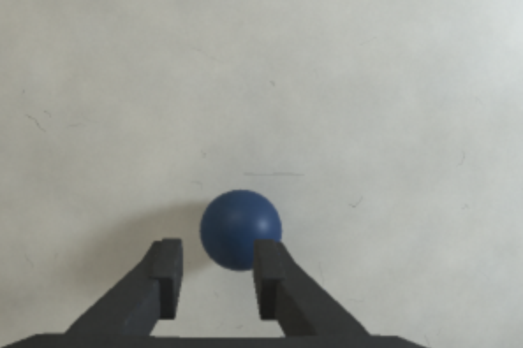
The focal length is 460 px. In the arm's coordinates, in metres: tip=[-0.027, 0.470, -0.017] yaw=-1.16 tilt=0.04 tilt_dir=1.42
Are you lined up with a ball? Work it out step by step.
Ball: at (238, 227)
Spot straight below the gripper: (219, 238)
Gap right in the picture ~ 0.008 m
Gap up in the picture ~ 0.006 m
Picture right, in the arm's axes = (cos(yaw), sin(yaw)) = (cos(-1.16), sin(-1.16)) = (0.399, -0.917)
Picture up, in the arm's axes = (-sin(yaw), cos(yaw)) = (0.917, 0.399)
Move = gap right * picture right + gap up * picture up = 0.008 * (0.399, -0.917) + 0.006 * (0.917, 0.399) = (0.009, -0.005) m
Target = tip + move = (-0.027, 0.470) + (0.009, -0.005) = (-0.018, 0.465) m
Distance to move = sqrt(0.009**2 + (-0.005)**2) = 0.010 m
Lined up (within 0.02 m)? 0.010 < 0.02, so yes
